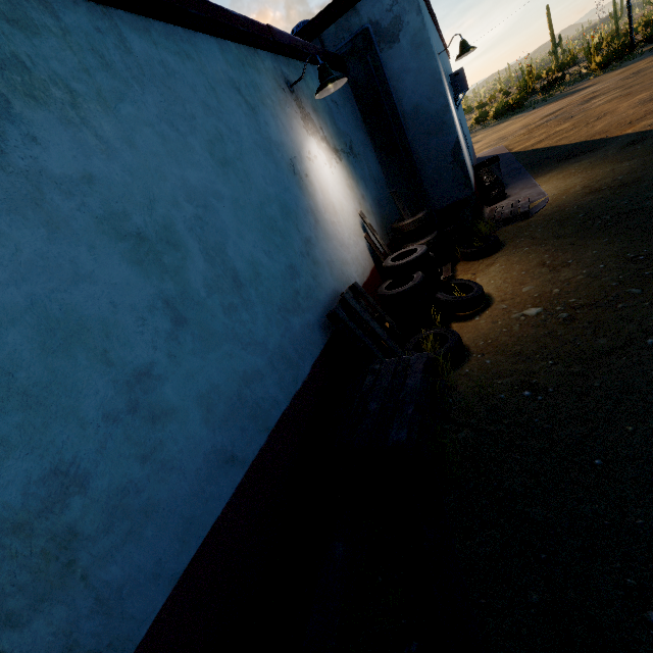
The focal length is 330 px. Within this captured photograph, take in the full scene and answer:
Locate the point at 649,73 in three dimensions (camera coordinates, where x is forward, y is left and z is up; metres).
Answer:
(15.64, -15.47, 12.10)

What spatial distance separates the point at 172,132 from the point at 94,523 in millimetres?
2622

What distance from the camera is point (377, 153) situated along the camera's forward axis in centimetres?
713

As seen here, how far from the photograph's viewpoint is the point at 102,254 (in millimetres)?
1877

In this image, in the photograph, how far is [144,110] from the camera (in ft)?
7.68

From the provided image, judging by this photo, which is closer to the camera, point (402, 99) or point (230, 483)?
point (230, 483)

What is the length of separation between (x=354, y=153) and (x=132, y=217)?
492 cm

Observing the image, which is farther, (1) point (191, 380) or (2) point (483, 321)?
(2) point (483, 321)

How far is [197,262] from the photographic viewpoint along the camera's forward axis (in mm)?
2428

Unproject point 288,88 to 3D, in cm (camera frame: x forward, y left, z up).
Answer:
(432, 51, 315)

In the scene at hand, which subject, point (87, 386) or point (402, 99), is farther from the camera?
point (402, 99)

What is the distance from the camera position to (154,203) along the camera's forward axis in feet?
7.34

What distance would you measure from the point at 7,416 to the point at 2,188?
108 cm

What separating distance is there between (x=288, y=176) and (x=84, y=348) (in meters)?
2.94

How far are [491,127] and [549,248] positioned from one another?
1364 inches

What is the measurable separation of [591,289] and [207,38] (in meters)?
4.80

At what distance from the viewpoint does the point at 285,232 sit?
11.5 feet

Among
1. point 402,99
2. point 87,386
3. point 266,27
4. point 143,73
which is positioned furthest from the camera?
point 402,99

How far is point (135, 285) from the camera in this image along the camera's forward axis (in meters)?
2.00

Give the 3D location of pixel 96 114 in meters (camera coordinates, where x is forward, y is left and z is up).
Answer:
(2.03, 1.43, 1.32)

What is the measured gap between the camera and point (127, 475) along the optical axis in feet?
5.67

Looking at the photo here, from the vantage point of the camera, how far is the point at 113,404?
5.74ft

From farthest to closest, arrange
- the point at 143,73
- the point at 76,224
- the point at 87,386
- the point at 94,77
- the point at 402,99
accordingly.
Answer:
the point at 402,99 → the point at 143,73 → the point at 94,77 → the point at 76,224 → the point at 87,386
